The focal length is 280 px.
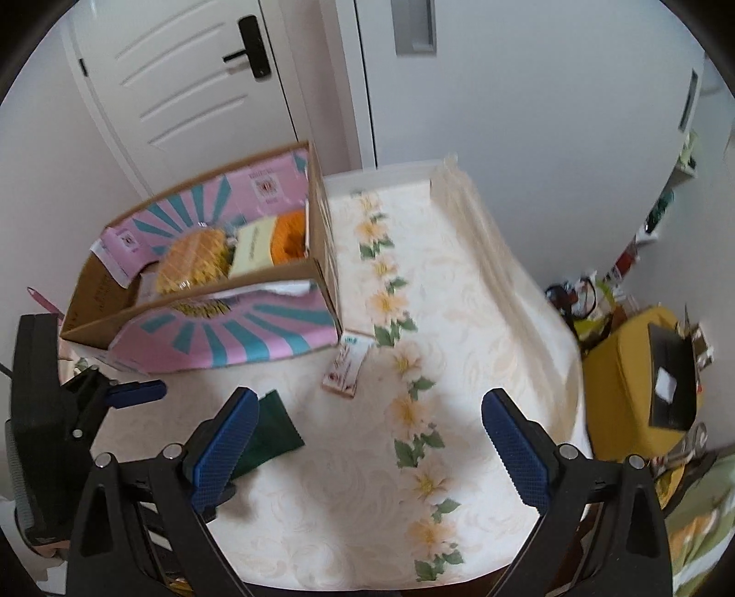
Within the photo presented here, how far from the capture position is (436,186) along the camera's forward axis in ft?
0.994

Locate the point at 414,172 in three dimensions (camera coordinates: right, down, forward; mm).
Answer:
(57, -171, 312)

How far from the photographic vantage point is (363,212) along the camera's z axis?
32.1cm

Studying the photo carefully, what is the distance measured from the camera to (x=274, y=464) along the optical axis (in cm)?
19.3

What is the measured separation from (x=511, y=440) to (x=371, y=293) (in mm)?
199

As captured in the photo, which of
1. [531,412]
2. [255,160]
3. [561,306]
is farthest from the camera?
[561,306]

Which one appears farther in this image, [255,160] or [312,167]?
[255,160]

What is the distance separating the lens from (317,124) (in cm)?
91.7

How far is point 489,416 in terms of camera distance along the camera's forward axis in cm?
9.9

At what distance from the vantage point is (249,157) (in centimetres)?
23.9

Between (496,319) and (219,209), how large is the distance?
0.315 m

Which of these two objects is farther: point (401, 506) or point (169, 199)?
point (169, 199)

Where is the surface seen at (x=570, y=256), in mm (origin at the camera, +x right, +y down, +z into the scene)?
(528, -149, 589)

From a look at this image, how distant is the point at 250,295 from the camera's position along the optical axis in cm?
16.8

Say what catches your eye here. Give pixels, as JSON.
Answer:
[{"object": "yellow stool", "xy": [629, 395]}, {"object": "white door", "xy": [193, 83]}]

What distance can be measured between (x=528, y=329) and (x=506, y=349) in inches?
1.10

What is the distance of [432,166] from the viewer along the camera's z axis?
0.306 metres

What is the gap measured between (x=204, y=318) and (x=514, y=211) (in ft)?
1.626
